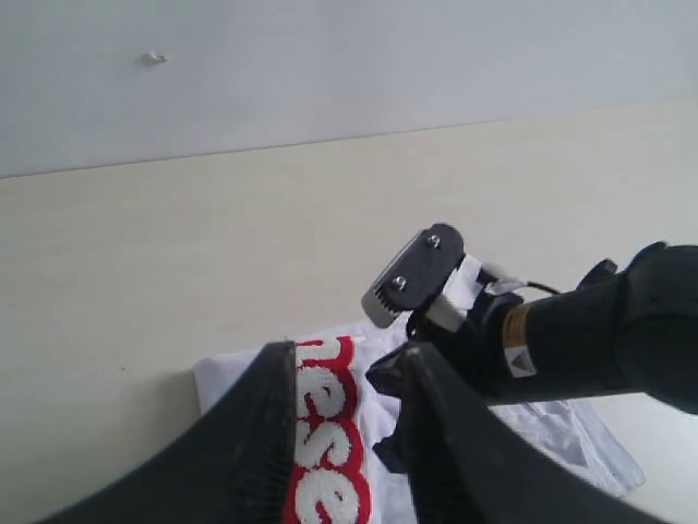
Of pixel (x=55, y=265) and pixel (x=358, y=43), the more remote from the camera is pixel (x=358, y=43).
The Euclidean distance from pixel (x=446, y=198) to pixel (x=358, y=43) measures eight inches.
In camera coordinates, pixel (x=661, y=338) has a depth of nine inches.
From the lens, pixel (x=52, y=283) is about eighteen inches away.
